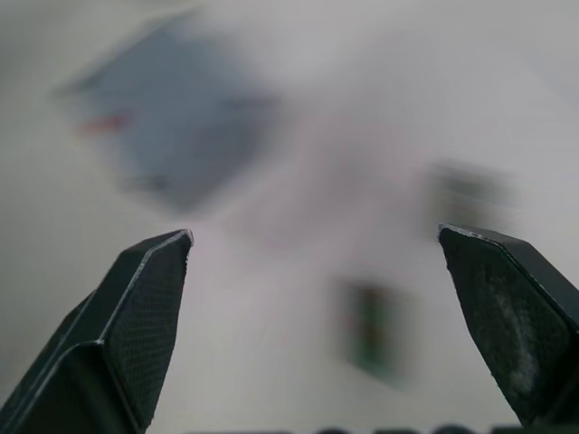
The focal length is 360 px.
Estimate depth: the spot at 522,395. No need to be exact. 7 cm
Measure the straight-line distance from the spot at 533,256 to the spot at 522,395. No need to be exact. 3 cm
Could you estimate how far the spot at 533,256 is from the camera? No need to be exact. 7 cm
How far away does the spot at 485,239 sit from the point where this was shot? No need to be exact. 8 cm
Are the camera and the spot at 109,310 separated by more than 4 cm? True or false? true
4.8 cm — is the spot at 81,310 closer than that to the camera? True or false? false
